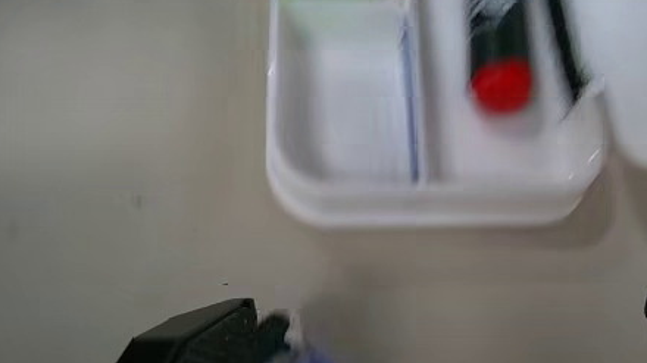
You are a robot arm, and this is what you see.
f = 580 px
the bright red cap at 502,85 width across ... 1.3 cm
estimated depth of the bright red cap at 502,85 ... 13.6 cm
